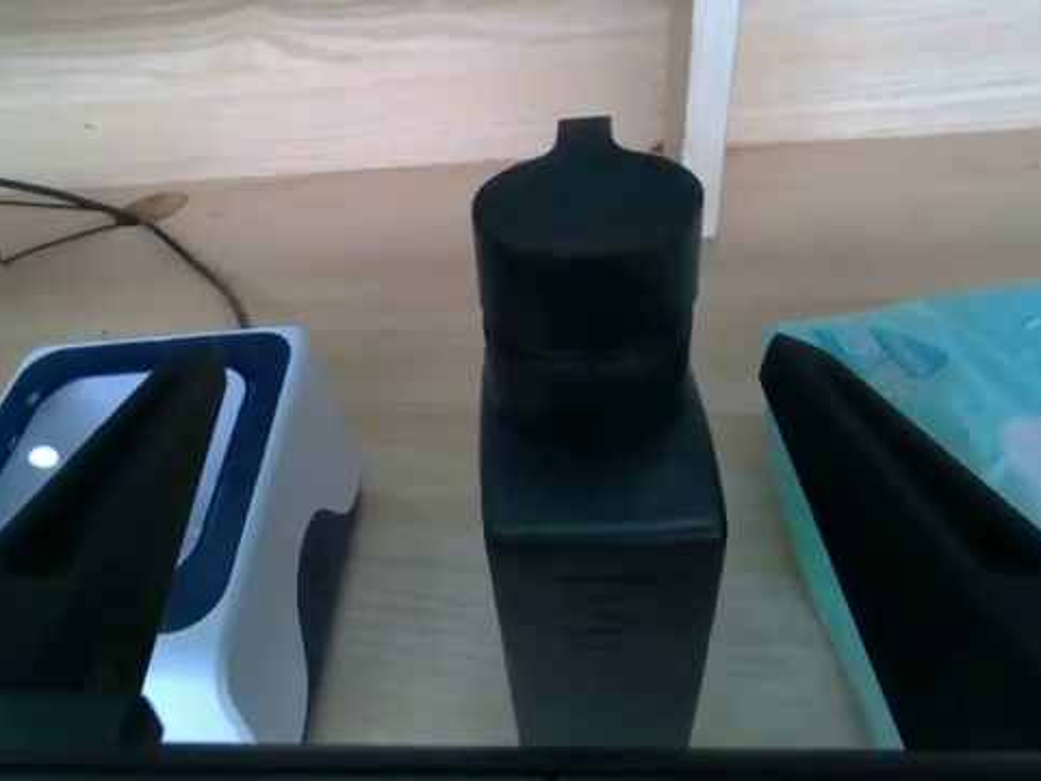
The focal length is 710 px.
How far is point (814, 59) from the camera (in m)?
0.358
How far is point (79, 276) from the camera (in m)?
0.404
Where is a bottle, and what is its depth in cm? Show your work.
Position in the image: (597, 434)
Endpoints: (479, 440), (707, 427)
Size in pixels = sqrt((707 - 479)^2 + (440 - 427)^2) = 228 px
Actual size ≈ 3.4 cm
Distance from the camera = focal length * actual size / size in pixels = 710 * 3.4 / 228 = 10.6 cm
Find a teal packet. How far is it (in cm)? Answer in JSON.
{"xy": [1000, 434], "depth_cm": 14.3}
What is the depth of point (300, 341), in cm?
19.9
